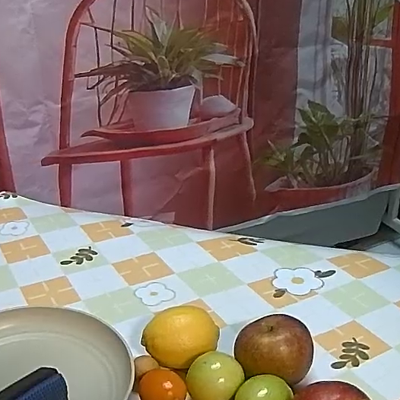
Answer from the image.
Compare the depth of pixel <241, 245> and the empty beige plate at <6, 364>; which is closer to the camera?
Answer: The empty beige plate at <6, 364> is the nearer one.
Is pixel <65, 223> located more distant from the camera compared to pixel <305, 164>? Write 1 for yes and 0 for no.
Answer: 0
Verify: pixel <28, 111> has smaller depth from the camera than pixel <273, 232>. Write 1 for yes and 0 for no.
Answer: 1
